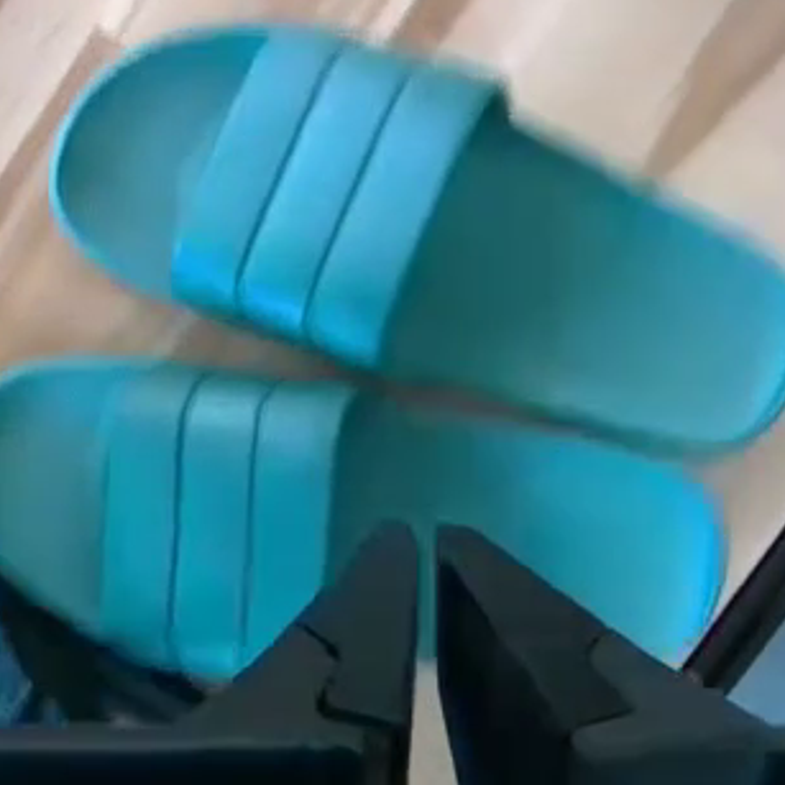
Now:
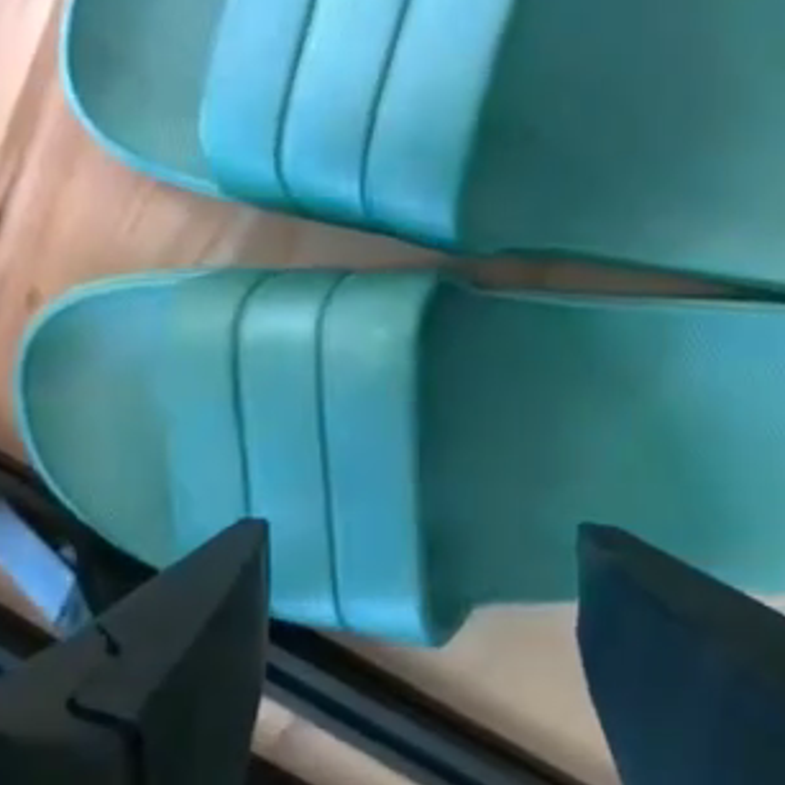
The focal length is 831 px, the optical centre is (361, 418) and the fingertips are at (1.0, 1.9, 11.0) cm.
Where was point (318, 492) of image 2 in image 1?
[240, 560]
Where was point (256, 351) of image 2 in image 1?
[199, 437]
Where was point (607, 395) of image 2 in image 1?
[471, 499]
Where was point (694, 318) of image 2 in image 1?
[540, 444]
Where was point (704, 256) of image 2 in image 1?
[551, 396]
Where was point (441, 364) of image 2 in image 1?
[349, 462]
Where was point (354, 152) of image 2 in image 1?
[303, 285]
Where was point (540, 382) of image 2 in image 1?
[423, 483]
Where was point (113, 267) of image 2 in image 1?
[61, 346]
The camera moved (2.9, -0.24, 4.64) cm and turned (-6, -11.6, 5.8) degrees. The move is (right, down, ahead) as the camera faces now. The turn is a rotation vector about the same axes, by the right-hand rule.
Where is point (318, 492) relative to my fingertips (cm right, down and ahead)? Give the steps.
Match in image 1: (240, 560)
Lens distortion: small
Without the rotation = (240, 560) rotated by (6, 11.6, -5.8) degrees = (420, 474)
Parallax in x = 420 - 318 = 102 px
Pixels from centre = 420 - 361 = 59 px
Depth = (focal length * move right - pixels from centre * move ahead) / parallax = (831 * 2.9 - 59 * 4.64) / 102 = (2409.9 - 273.76) / 102 = 2136.14 / 102 = 20.9 cm
Right of the camera = (x - centre x) * depth / focal length = (318 - 361) * 20.9 / 831 = -1.1 cm
Down from the camera = (y - centre y) * depth / focal length = (492 - 418) * 20.9 / 831 = 1.9 cm
From the fingertips = (right, down, depth) - fingertips = (-1.1, 1.9, 20.9) - (1.0, 1.9, 11.0) = (-2.1, 0.0, 9.9) cm
If I closed now, would that point be between the fingertips? no
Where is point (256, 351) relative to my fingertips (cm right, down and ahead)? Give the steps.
Match in image 1: (199, 437)
Lens distortion: small
Without the rotation = (199, 437) rotated by (6, 11.6, -5.8) degrees = (367, 358)
Parallax in x = 367 - 256 = 111 px
Pixels from centre = 367 - 361 = 6 px
Depth = (focal length * move right - pixels from centre * move ahead) / parallax = (831 * 2.9 - 6 * 4.64) / 111 = (2409.9 - 27.84) / 111 = 2382.06 / 111 = 21.5 cm
Right of the camera = (x - centre x) * depth / focal length = (256 - 361) * 21.5 / 831 = -2.7 cm
Down from the camera = (y - centre y) * depth / focal length = (351 - 418) * 21.5 / 831 = -1.7 cm
From the fingertips = (right, down, depth) - fingertips = (-2.7, -1.7, 21.5) - (1.0, 1.9, 11.0) = (-3.7, -3.6, 10.5) cm
If I closed now, would that point be between the fingertips? no
